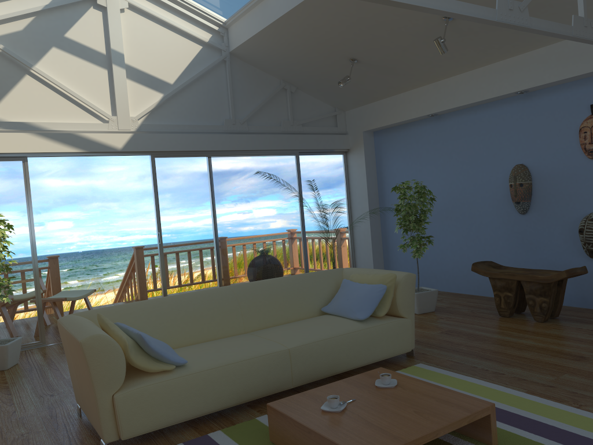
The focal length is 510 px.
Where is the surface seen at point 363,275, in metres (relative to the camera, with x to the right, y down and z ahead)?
(0.53, 0.42, 4.10)

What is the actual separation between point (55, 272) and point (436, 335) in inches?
211

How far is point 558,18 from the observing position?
449cm

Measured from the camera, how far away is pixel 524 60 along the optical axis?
5.11 meters

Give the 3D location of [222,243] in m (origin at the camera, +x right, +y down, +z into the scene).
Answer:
(-0.93, 0.27, 6.44)

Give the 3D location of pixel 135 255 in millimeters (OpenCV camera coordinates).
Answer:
(-2452, 508, 7837)

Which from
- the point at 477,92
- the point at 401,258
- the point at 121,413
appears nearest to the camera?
the point at 121,413

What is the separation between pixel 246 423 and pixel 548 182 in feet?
13.0

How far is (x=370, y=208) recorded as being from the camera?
287 inches

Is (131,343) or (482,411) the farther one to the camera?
(131,343)

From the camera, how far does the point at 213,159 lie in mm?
6401

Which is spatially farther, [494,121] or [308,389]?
[494,121]

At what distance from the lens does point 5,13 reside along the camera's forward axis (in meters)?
5.23

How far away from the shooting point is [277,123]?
6949mm

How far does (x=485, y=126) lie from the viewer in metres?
5.78

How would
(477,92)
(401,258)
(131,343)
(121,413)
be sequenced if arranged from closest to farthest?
(121,413)
(131,343)
(477,92)
(401,258)

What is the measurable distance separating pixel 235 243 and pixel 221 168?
0.95 metres

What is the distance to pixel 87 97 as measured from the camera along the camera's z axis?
563 centimetres

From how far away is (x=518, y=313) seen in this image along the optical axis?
16.5 feet

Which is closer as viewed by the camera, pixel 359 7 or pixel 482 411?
pixel 482 411

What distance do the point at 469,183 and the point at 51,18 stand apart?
16.3 feet

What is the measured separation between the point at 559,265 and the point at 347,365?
2.92 m

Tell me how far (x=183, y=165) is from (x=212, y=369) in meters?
3.66
